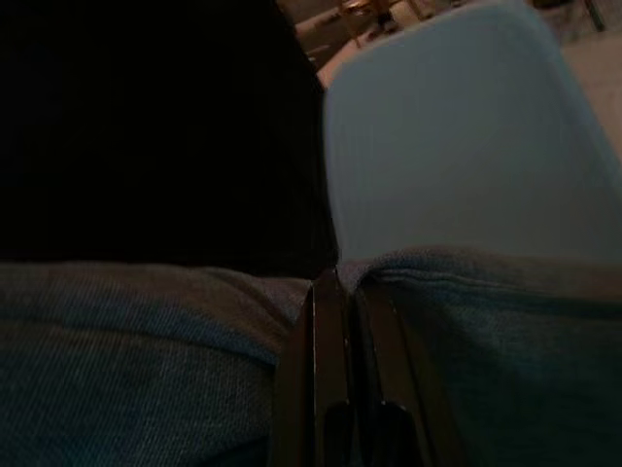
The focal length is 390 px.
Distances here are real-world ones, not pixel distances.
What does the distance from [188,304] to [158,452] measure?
0.101 ft

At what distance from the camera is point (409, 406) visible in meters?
0.07

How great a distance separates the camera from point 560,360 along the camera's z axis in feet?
0.35

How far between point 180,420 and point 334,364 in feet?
0.12

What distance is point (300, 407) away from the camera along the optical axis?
6.9 centimetres

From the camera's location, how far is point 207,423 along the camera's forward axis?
0.09 m

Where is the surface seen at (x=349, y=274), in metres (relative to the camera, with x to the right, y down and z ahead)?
(0.010, 0.012, 0.102)

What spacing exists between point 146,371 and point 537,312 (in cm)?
10.2

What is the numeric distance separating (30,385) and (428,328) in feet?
0.32

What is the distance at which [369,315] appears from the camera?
8.6 cm

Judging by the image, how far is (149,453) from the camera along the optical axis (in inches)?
3.15

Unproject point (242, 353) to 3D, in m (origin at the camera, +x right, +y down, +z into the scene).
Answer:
(-0.016, 0.030, 0.095)

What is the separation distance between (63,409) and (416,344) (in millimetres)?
72

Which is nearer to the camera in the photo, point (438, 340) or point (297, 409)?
point (297, 409)

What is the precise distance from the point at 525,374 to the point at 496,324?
1.6cm

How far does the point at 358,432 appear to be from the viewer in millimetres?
71

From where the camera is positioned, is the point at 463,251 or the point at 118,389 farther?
the point at 463,251

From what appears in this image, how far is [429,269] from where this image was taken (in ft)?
0.37

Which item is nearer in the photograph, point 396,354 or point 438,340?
point 396,354

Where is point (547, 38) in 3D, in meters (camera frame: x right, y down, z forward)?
(0.222, -0.178, 0.367)

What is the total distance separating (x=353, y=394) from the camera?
0.07m
